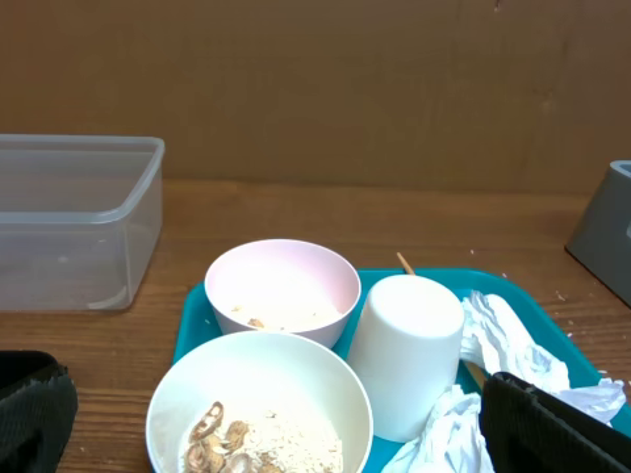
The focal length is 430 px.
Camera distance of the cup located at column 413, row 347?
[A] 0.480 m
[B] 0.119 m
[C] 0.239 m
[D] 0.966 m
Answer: C
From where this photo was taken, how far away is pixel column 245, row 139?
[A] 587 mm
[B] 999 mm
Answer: A
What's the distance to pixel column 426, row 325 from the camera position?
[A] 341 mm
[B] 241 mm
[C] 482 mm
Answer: B
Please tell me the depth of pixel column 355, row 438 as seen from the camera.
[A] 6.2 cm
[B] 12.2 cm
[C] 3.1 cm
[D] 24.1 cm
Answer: D
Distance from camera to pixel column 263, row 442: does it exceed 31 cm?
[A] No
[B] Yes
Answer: A
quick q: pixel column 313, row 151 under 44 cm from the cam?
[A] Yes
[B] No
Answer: B
